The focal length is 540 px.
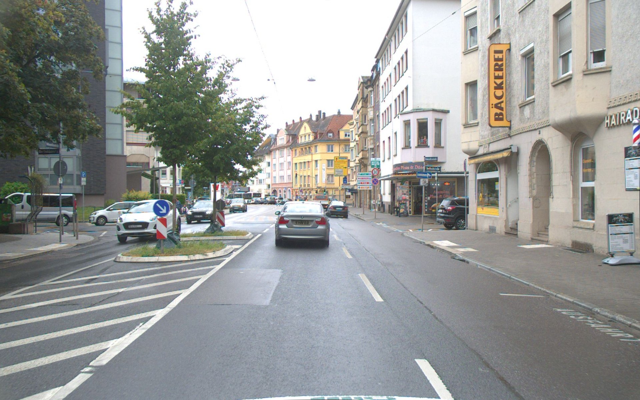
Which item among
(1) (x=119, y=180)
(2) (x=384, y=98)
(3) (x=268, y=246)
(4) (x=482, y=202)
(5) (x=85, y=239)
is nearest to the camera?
(3) (x=268, y=246)

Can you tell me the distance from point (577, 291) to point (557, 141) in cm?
845

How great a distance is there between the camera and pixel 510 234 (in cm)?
2052

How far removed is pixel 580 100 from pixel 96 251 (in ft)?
49.7

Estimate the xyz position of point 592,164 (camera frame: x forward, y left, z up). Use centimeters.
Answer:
(1567, -778, 90)

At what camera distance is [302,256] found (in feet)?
45.9

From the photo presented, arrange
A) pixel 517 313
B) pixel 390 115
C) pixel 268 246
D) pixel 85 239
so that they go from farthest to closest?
pixel 390 115
pixel 85 239
pixel 268 246
pixel 517 313

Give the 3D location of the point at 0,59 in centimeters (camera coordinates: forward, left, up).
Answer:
(1396, 843, 339)

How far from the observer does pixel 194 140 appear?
14.8 metres

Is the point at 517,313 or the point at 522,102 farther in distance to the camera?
the point at 522,102

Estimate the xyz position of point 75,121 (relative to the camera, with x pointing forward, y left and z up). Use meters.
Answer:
(20.77, 9.64, 2.76)

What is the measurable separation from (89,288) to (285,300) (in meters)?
3.67

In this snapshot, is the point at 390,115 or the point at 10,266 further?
the point at 390,115

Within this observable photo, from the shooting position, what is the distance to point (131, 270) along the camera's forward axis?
466 inches

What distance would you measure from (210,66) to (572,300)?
10.4 m

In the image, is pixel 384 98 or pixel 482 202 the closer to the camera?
pixel 482 202

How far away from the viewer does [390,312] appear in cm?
737

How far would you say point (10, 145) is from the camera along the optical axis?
19.9 m

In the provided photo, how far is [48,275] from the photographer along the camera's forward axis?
1166cm

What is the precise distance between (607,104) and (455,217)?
49.8 feet

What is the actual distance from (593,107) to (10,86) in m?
18.7

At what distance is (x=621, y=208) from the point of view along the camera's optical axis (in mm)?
13353

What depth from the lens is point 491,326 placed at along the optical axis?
260 inches
